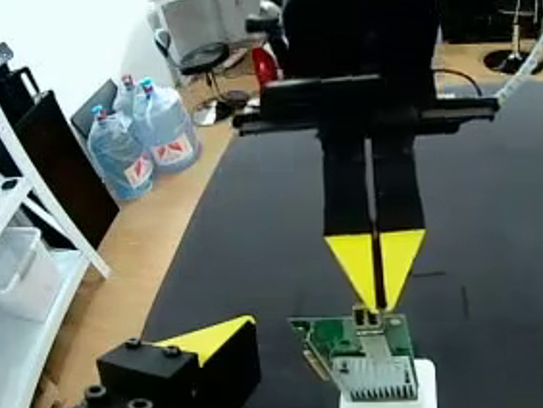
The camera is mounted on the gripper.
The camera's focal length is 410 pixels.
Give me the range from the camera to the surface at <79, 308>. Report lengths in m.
1.630
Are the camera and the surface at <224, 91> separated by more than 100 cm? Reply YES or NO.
YES
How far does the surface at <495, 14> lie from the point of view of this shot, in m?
2.092
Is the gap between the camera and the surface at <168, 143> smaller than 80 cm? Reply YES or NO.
NO
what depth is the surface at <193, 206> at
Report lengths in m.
1.885
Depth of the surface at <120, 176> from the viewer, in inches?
78.6
